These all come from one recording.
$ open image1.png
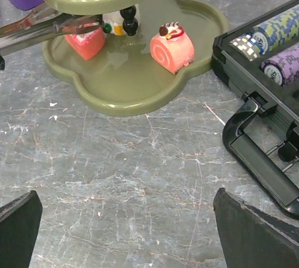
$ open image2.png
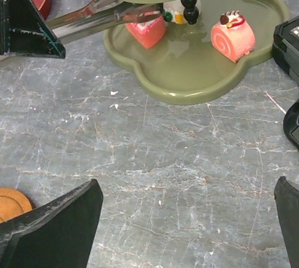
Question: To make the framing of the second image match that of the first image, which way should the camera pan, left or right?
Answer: Right

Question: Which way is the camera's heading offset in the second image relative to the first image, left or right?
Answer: Left

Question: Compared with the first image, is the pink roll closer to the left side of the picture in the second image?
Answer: No

